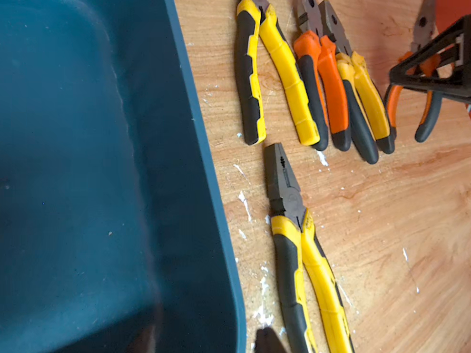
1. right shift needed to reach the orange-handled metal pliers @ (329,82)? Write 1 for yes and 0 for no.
1
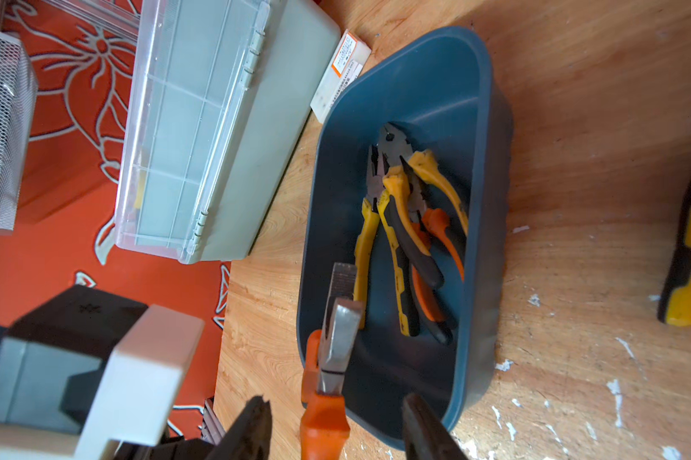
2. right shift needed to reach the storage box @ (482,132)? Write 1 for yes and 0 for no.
1
